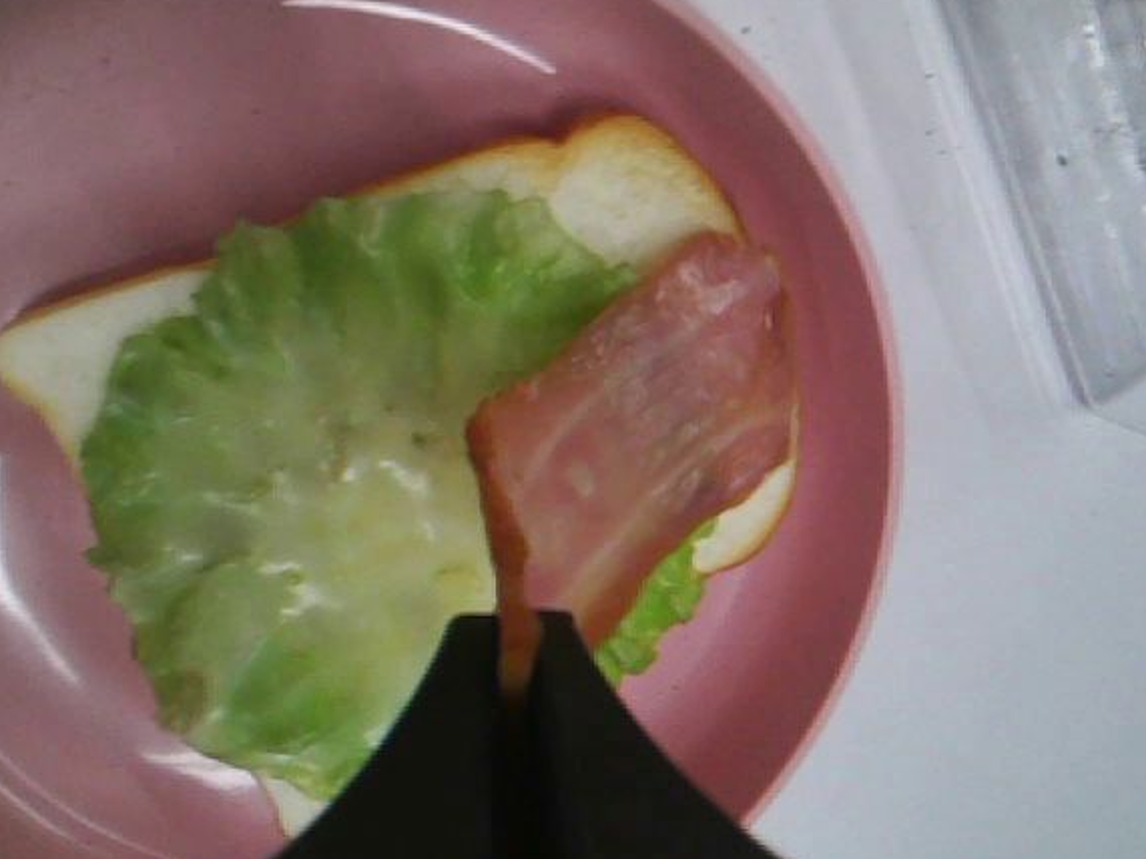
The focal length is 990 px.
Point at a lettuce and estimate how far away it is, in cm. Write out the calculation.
Pixel: (292, 552)
Endpoints: (191, 742), (430, 193)
Span in the image = √((430 - 191)² + (742 - 193)²) = 599 px
Physical span ≈ 10.5 cm
Depth = focal length · physical span / span in the image = 990 · 10.5 / 599 = 17.4 cm
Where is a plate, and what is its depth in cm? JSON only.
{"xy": [69, 141], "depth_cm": 17.4}
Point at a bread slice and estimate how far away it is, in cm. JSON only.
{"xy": [617, 181], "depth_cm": 18.5}
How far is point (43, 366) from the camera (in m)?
0.16
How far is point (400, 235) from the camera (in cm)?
16.9
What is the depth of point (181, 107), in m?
0.18
